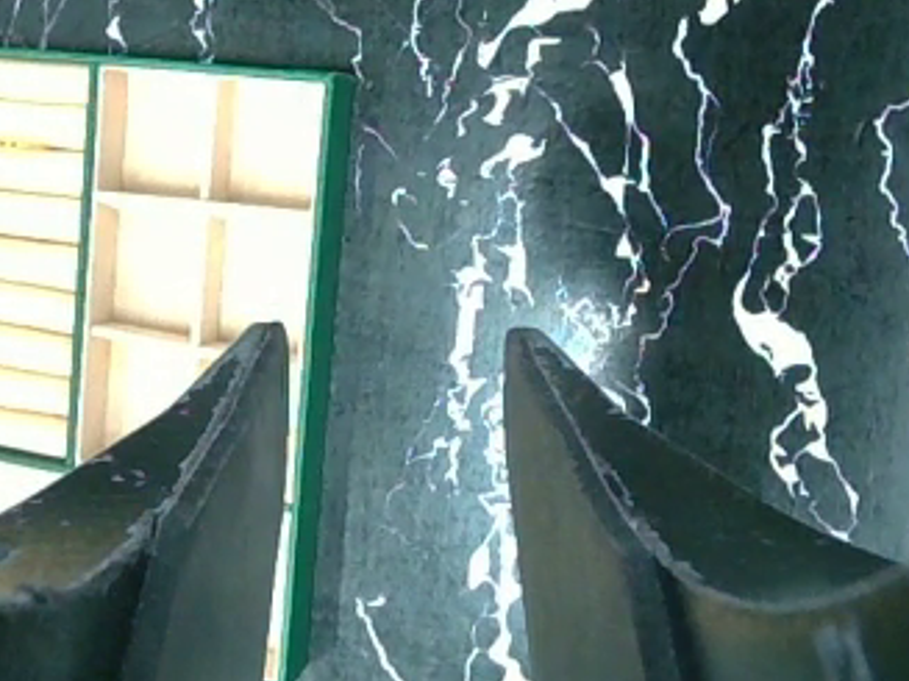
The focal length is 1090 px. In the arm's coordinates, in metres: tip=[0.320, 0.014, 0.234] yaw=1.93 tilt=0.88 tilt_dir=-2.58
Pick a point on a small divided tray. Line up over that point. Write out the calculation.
Small divided tray: pixel (126, 212)
Where the gripper would land: (557, 251)
Gap right in the image ≈ -0.154 m
Gap up in the image ≈ 0.014 m
Image right, in the arm's axes = (cos(yaw), sin(yaw)) = (cos(1.93), sin(1.93)) = (-0.352, 0.936)
Image up, in the arm's axes = (-sin(yaw), cos(yaw)) = (-0.936, -0.352)
Move = gap right * image right + gap up * image up = -0.154 * (-0.352, 0.936) + 0.014 * (-0.936, -0.352) = (0.041, -0.149) m
New position = tip + move = (0.320, 0.014) + (0.041, -0.149) = (0.361, -0.135) m
Length of the move = sqrt(0.041^2 + (-0.149)^2) = 0.155 m
Lined up already (within 0.02 m)? 0.155 >= 0.02, so no
